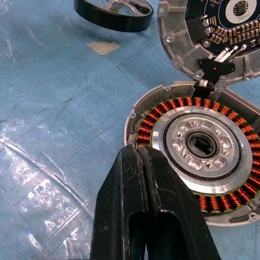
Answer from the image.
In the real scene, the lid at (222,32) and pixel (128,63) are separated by 3.7 in, point to point.
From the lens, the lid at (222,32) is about 5.5 in away.
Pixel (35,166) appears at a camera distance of 5.9 in.
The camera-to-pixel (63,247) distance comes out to 4.9 in.
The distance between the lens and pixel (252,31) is 5.4 in.
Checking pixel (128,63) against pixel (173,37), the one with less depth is pixel (173,37).
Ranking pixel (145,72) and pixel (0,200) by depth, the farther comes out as pixel (145,72).
